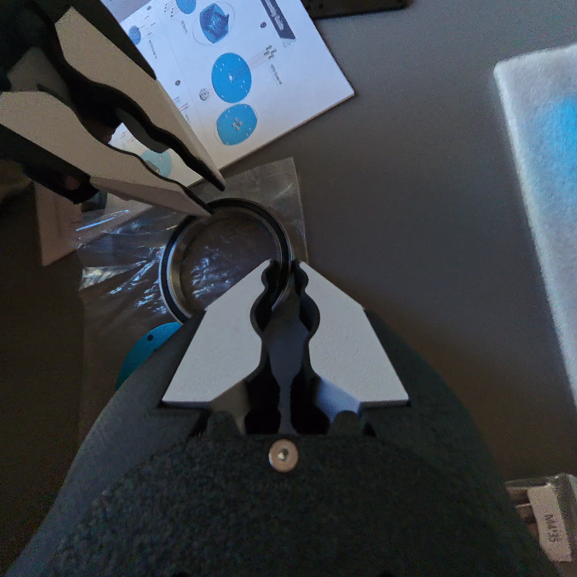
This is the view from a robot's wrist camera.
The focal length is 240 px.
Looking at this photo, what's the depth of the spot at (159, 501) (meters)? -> roughly 0.043 meters
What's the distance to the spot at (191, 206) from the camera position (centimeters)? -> roughly 15.5 centimeters
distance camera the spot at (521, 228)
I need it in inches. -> roughly 5.1 inches
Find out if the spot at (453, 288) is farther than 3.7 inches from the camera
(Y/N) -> Y
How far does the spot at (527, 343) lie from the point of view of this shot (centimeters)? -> roughly 12.1 centimeters
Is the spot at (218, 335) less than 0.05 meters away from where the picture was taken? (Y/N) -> N
